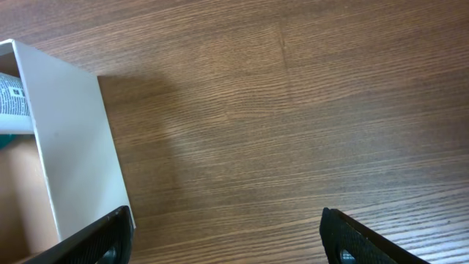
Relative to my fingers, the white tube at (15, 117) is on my left.
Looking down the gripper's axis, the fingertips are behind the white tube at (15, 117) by 4.3 in.
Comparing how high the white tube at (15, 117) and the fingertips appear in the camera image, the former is higher.
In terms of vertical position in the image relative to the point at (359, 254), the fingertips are further up.
